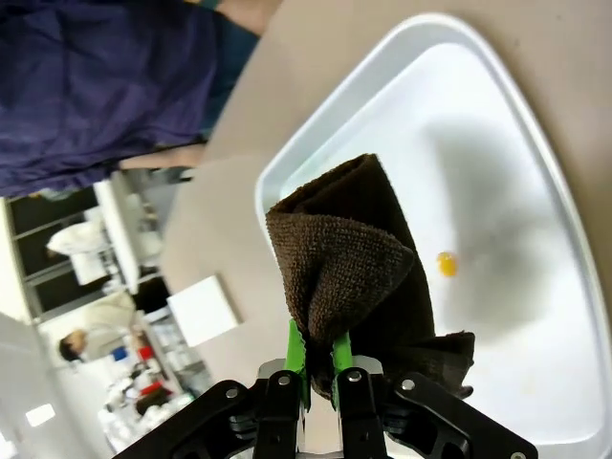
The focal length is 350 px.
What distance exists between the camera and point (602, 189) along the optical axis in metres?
0.14

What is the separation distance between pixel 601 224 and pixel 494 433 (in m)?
0.16

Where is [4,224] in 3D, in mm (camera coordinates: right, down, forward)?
(-5274, -219, 4436)

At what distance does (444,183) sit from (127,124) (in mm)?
419

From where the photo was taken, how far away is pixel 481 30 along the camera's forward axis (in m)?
0.17

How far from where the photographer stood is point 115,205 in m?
1.69

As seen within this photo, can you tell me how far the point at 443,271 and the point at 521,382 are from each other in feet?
0.37

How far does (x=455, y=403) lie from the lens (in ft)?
0.27

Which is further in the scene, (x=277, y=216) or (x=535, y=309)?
(x=535, y=309)

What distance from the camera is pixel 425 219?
254 mm

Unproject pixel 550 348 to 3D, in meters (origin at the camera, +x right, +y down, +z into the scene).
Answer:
(0.173, 0.079, 0.194)

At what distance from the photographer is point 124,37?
0.34 metres

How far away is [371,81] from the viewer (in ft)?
0.77

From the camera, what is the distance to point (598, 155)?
0.459 feet

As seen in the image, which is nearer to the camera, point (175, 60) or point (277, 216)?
point (277, 216)

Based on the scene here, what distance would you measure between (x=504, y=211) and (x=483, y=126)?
5.6 cm

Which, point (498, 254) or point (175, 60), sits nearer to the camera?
point (498, 254)

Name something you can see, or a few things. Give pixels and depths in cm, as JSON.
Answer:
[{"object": "cloth", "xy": [349, 259], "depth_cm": 11.7}, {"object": "tray", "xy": [535, 172], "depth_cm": 17.4}]
